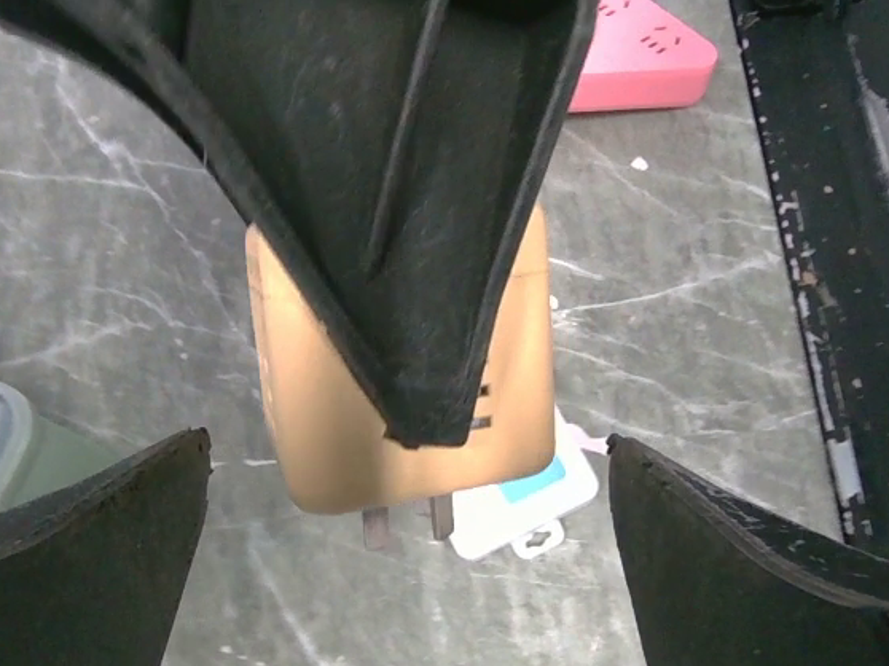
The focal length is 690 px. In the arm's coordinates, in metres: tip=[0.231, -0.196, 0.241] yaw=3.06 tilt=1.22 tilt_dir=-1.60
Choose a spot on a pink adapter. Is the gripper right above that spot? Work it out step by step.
Pink adapter: at (650, 59)
Where the gripper would land: (408, 438)
Offset right in the picture ≈ 0.104 m
Offset up in the picture ≈ 0.269 m
Picture right, in the arm's axes = (cos(yaw), sin(yaw)) = (cos(3.06), sin(3.06)) = (-0.997, 0.082)
Picture up, in the arm's axes = (-sin(yaw), cos(yaw)) = (-0.082, -0.997)
Move = offset right · picture right + offset up · picture up = 0.104 · (-0.997, 0.082) + 0.269 · (-0.082, -0.997) = (-0.126, -0.260) m
Goal = tip + move = (0.231, -0.196) + (-0.126, -0.260) = (0.105, -0.456) m
Length of the move = √((-0.126)² + (-0.260)²) = 0.289 m
Lined up (within 0.02 m)? 0.289 ≥ 0.02, so no
